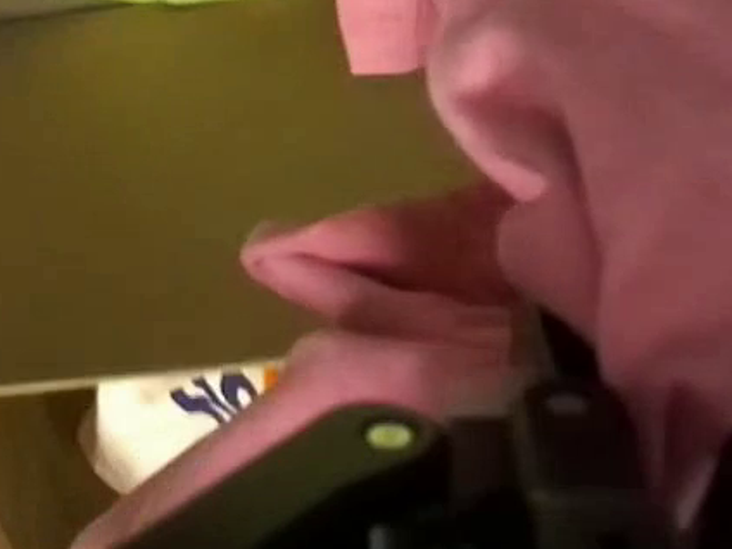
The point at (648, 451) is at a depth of 13.6cm.
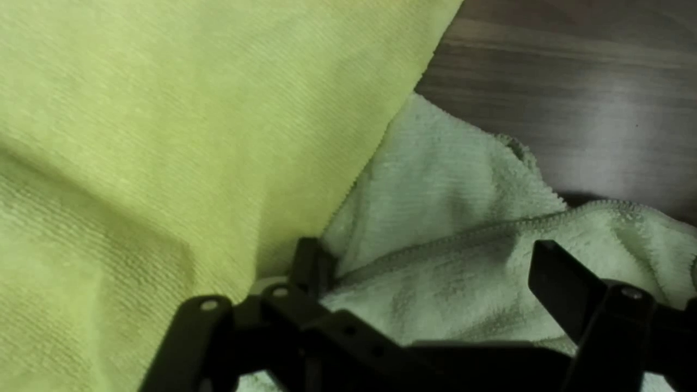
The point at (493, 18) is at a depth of 16.6cm.
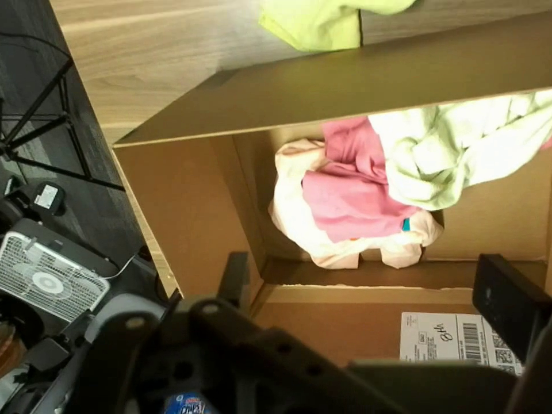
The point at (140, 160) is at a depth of 46.5cm.
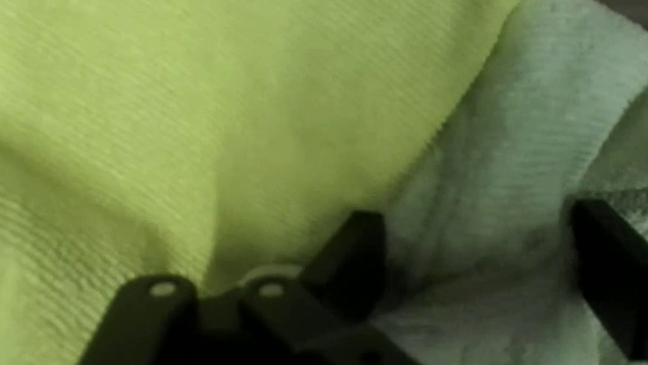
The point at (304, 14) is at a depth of 14.2cm.
